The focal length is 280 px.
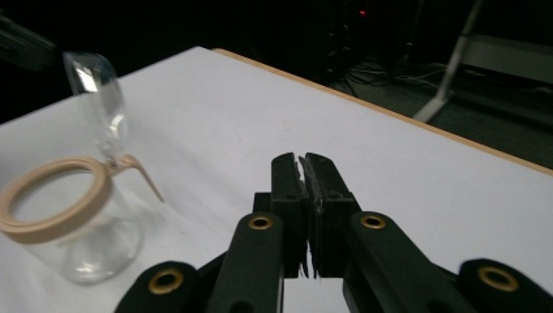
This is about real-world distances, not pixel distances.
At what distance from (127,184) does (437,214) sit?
1.185ft

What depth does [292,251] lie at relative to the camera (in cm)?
7.3

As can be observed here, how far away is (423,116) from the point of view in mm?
1506

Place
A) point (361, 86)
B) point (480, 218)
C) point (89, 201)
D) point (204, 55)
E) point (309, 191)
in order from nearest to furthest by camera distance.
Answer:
point (309, 191) < point (89, 201) < point (480, 218) < point (204, 55) < point (361, 86)

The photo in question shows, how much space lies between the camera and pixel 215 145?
1.302 feet

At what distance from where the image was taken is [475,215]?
0.299 metres

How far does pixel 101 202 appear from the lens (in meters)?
0.223

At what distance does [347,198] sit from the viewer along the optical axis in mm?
72

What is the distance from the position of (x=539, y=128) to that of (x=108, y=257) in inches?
77.64

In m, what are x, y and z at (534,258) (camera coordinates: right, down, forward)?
(0.241, 0.096, 0.263)

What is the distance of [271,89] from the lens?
504mm

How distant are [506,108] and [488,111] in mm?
117

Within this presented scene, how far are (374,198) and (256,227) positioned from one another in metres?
0.279

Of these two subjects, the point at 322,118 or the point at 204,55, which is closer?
the point at 322,118

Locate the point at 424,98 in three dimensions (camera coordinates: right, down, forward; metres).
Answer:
(0.881, -0.343, 1.674)

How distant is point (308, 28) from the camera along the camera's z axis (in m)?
1.600

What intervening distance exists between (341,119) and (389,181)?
0.133 meters

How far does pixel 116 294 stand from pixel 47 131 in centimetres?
32.2

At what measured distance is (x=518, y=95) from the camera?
1698mm

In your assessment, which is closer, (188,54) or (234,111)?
(234,111)

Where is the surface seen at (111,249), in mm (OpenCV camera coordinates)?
(-145, 83, 249)

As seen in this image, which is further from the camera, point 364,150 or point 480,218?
point 364,150

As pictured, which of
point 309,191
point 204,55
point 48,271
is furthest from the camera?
point 204,55
